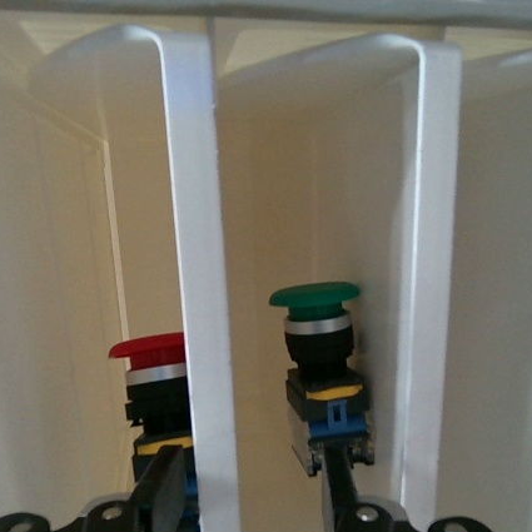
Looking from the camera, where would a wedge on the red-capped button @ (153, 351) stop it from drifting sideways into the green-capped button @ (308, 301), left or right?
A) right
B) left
A
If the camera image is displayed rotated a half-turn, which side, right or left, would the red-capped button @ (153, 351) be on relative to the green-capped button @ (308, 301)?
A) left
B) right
B
